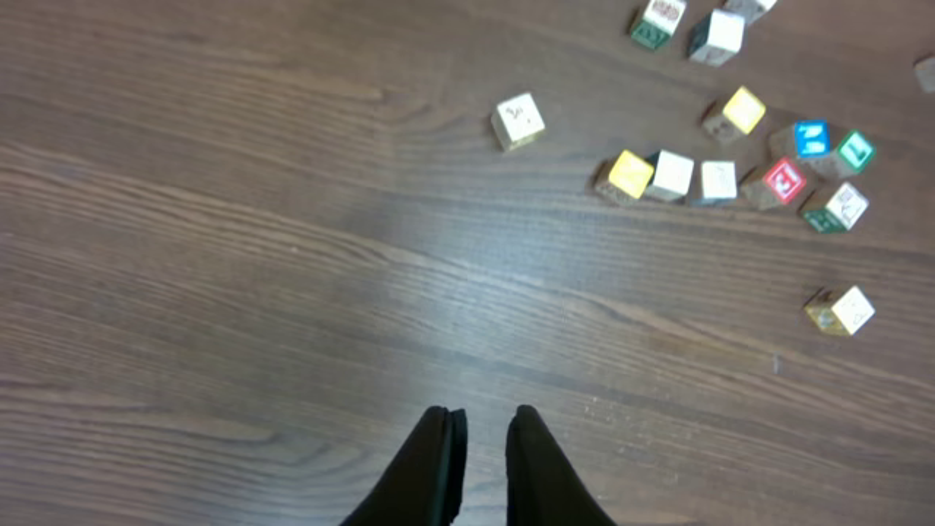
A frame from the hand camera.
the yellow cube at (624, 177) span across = 3.6 cm
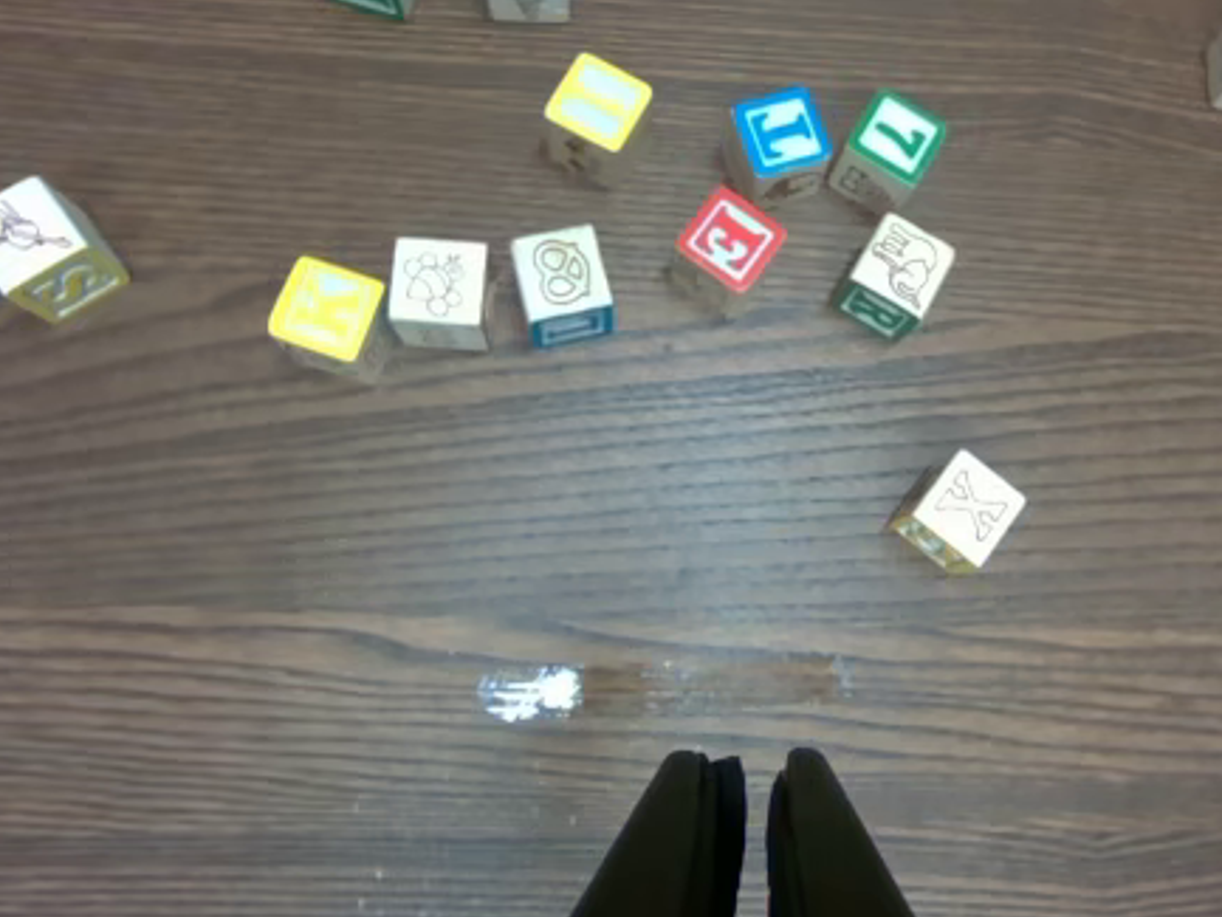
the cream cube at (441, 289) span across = 3.3 cm
